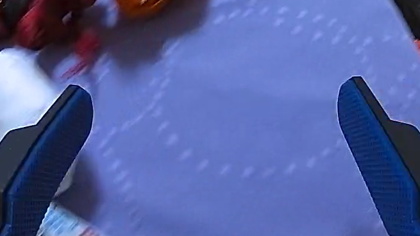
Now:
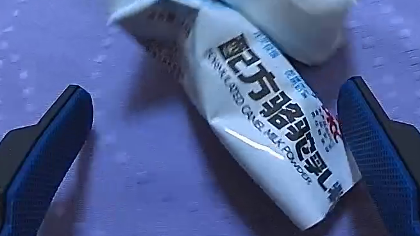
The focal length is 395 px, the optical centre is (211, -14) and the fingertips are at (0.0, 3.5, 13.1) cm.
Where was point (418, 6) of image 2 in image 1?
[149, 159]
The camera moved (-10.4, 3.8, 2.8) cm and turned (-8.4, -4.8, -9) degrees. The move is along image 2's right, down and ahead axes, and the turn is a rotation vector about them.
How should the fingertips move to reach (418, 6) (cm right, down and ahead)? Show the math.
In image 1: (149, 159)
Lens distortion: too large to triangulate
Depth by eye ≈ 14.0 cm
Right of the camera ≈ 8.2 cm
Down from the camera ≈ 0.8 cm
From the fingertips = (right, down, depth) − fingertips = (8.2, 0.8, 14.0) − (0.0, 3.5, 13.1) = (8.2, -2.7, 0.9) cm
Is that point where the fingertips would close? no
